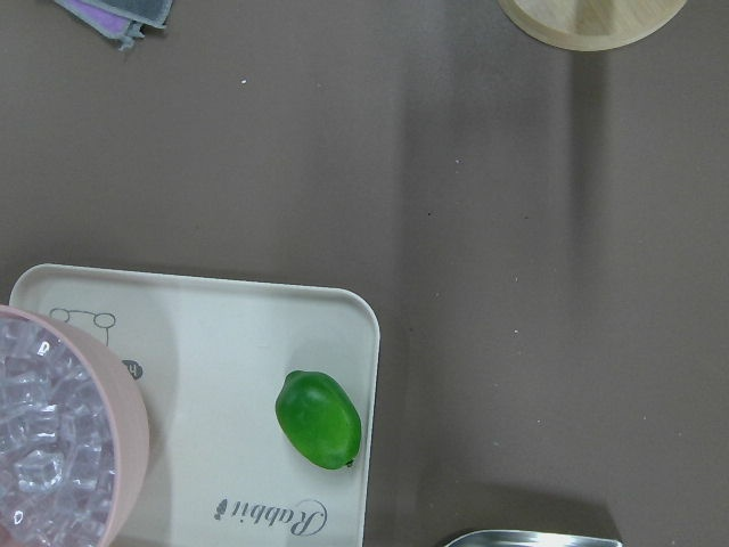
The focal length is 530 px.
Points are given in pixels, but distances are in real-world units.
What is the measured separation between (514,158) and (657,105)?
0.10 metres

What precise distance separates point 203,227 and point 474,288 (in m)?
0.22

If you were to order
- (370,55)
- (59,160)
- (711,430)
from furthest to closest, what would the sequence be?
(59,160), (370,55), (711,430)

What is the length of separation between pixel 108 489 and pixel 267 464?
0.356ft

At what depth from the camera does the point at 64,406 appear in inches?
13.86

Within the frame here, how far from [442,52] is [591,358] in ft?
0.81

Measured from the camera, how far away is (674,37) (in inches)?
14.59

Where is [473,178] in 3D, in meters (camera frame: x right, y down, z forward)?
(0.079, -0.069, 0.388)

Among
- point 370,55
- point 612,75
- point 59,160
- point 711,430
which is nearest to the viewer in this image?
point 711,430

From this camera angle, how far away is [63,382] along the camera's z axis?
0.34m

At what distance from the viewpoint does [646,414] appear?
1.178 feet

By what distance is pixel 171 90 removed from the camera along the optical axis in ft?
1.42

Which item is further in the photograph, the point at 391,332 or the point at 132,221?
the point at 132,221

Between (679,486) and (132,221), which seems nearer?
(679,486)

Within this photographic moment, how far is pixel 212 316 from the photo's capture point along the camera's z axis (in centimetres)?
41.4

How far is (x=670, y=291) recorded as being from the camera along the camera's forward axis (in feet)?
1.19

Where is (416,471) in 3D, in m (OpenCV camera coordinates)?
(0.037, 0.145, 0.382)

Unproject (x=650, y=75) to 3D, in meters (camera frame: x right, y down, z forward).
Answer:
(0.202, -0.139, 0.372)

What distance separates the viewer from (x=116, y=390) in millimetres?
338

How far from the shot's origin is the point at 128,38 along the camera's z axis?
43.7 centimetres

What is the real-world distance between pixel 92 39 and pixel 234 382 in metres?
0.32

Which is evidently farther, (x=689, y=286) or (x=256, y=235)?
(x=256, y=235)

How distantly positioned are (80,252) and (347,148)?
0.784 feet
